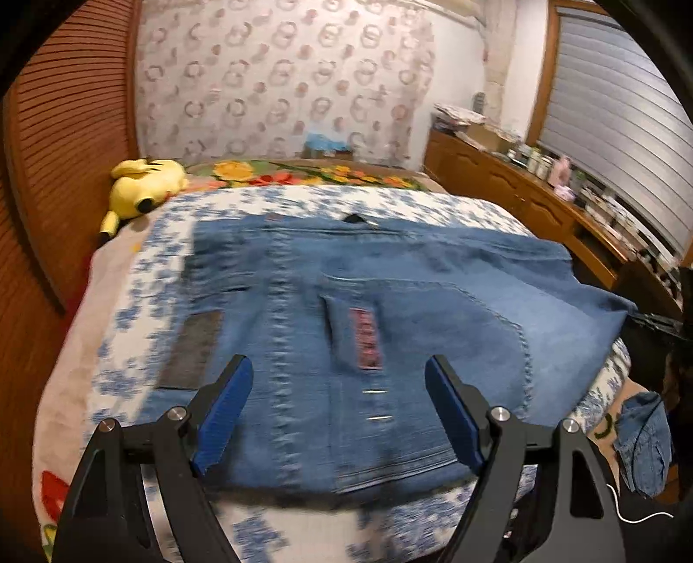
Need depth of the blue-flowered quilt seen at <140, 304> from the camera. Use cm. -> 19.4 centimeters, roughly.
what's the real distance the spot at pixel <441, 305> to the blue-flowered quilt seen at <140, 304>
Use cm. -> Roughly 26.7 centimeters.
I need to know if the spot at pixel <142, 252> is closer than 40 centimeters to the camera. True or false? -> true
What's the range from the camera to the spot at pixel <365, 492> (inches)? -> I'd estimate 4.2 inches.
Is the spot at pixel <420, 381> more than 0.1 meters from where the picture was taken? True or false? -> true
